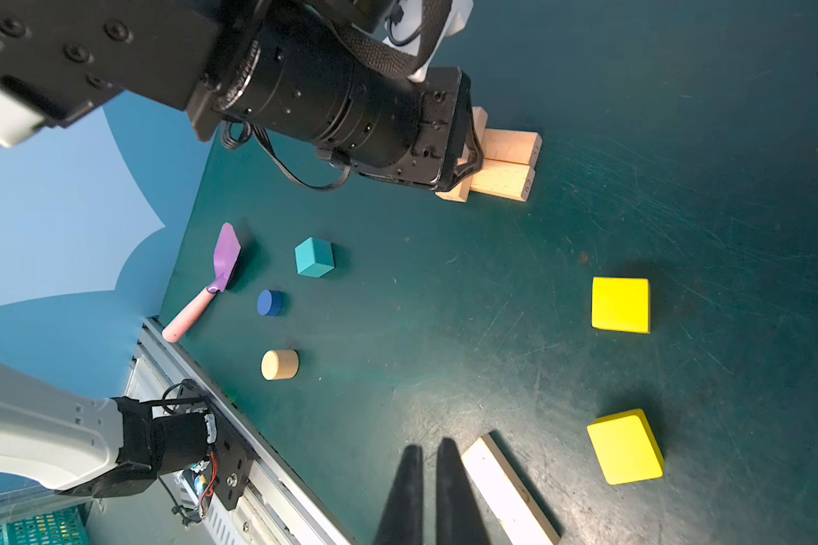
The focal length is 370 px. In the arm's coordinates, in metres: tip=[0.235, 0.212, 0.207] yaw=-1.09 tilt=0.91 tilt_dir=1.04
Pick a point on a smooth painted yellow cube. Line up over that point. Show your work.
Smooth painted yellow cube: pixel (620, 434)
Where the gripper would land: (577, 400)
Offset right in the picture ≈ 0.028 m
Offset up in the picture ≈ -0.013 m
Picture right, in the arm's axes = (cos(yaw), sin(yaw)) = (cos(-1.09), sin(-1.09)) = (0.462, -0.887)
Picture up, in the arm's axes = (-sin(yaw), cos(yaw)) = (0.887, 0.462)
Move = offset right × picture right + offset up × picture up = 0.028 × (0.462, -0.887) + (-0.013) × (0.887, 0.462) = (0.001, -0.031) m
Target = tip + move = (0.235, 0.212) + (0.001, -0.031) = (0.236, 0.181) m
Distance to move = √(0.001² + (-0.031)²) = 0.031 m
Lined up before moving (within 0.02 m)? 0.031 ≥ 0.02, so no
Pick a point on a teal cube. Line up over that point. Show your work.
Teal cube: pixel (314, 254)
Where the gripper would land: (577, 400)
Offset right in the picture ≈ -0.249 m
Offset up in the picture ≈ 0.131 m
Picture right, in the arm's axes = (cos(yaw), sin(yaw)) = (cos(-1.09), sin(-1.09)) = (0.462, -0.887)
Picture up, in the arm's axes = (-sin(yaw), cos(yaw)) = (0.887, 0.462)
Move = offset right × picture right + offset up × picture up = -0.249 × (0.462, -0.887) + 0.131 × (0.887, 0.462) = (0.001, 0.281) m
Target = tip + move = (0.235, 0.212) + (0.001, 0.281) = (0.236, 0.493) m
Distance to move = √(0.001² + 0.281²) = 0.281 m
Lined up before moving (within 0.02 m)? 0.281 ≥ 0.02, so no
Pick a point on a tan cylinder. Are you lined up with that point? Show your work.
Tan cylinder: pixel (278, 360)
Where the gripper would land: (577, 400)
Offset right in the picture ≈ -0.300 m
Offset up in the picture ≈ 0.028 m
Picture right, in the arm's axes = (cos(yaw), sin(yaw)) = (cos(-1.09), sin(-1.09)) = (0.462, -0.887)
Picture up, in the arm's axes = (-sin(yaw), cos(yaw)) = (0.887, 0.462)
Move = offset right × picture right + offset up × picture up = -0.300 × (0.462, -0.887) + 0.028 × (0.887, 0.462) = (-0.114, 0.279) m
Target = tip + move = (0.235, 0.212) + (-0.114, 0.279) = (0.121, 0.491) m
Distance to move = √((-0.114)² + 0.279²) = 0.301 m
Lined up (within 0.02 m)? 0.301 ≥ 0.02, so no
